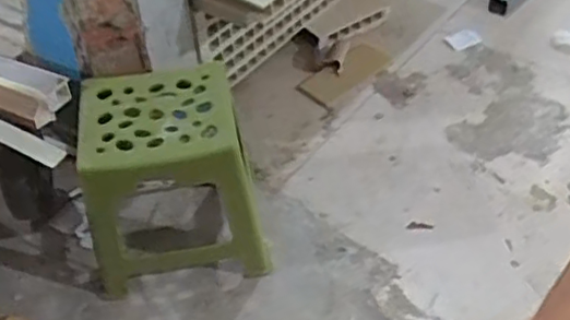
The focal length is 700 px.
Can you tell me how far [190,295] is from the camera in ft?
4.323

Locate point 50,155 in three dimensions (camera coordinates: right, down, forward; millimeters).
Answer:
(-407, -8, 1202)

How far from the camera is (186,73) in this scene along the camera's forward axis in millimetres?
1239

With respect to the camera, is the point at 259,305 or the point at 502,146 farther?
the point at 502,146

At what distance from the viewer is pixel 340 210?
4.641ft

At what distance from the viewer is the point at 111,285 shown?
132.4 cm

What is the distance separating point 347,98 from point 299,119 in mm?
129

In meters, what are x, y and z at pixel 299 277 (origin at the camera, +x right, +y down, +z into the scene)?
(0.028, 0.221, 1.311)

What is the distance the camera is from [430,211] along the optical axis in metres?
1.407

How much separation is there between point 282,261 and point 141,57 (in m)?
0.490

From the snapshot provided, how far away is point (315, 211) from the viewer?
4.689 ft

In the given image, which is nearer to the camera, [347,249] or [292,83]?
[347,249]

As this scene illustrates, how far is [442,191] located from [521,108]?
0.319 meters

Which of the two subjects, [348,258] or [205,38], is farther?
[205,38]

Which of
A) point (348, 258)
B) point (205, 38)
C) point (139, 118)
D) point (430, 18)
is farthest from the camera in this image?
point (430, 18)

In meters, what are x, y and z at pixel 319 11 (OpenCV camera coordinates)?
(0.087, -0.375, 1.762)

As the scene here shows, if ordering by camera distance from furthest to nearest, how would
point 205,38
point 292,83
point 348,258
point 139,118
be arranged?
point 292,83 > point 205,38 > point 348,258 > point 139,118

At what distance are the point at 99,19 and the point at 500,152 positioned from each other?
2.853ft

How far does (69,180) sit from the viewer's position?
1.419 m

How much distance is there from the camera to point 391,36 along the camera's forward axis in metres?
1.769

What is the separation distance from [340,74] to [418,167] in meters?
0.324

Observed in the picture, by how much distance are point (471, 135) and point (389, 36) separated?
0.380 m

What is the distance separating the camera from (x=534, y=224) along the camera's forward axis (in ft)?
4.451
